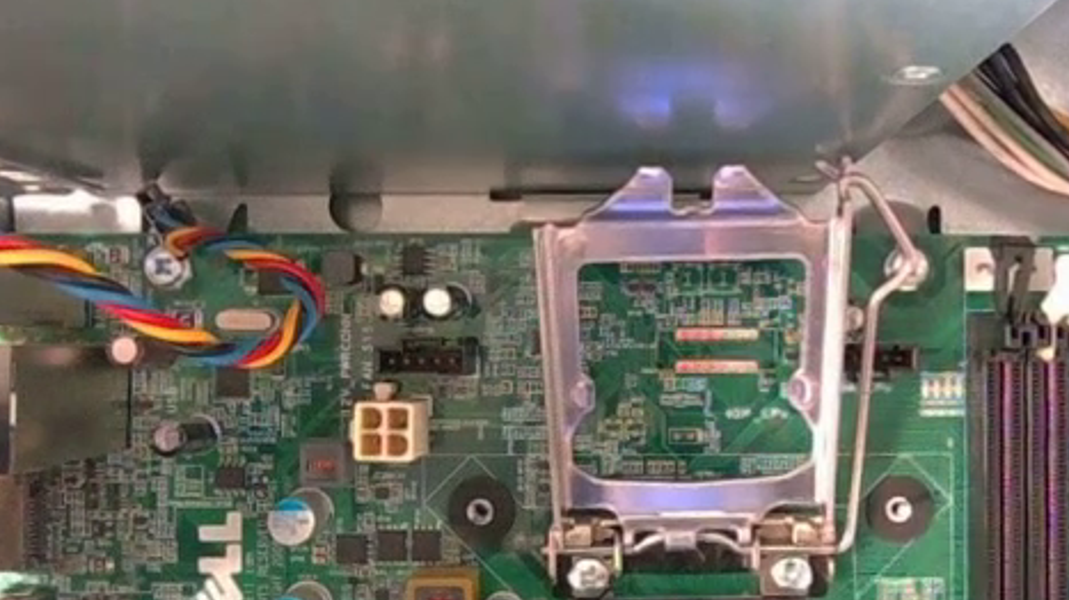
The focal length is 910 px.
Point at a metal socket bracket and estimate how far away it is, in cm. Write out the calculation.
Position in the image: (749, 223)
Endpoints: (546, 373), (841, 360)
Span in pixels = √((841 − 546)² + (373 − 360)²) = 295 px
Actual span ≈ 4.7 cm
Distance from the camera = focal length × actual span / span in pixels = 910 × 4.7 / 295 = 14.5 cm
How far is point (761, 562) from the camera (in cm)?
16.0
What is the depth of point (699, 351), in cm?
16.4
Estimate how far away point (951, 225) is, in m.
0.175
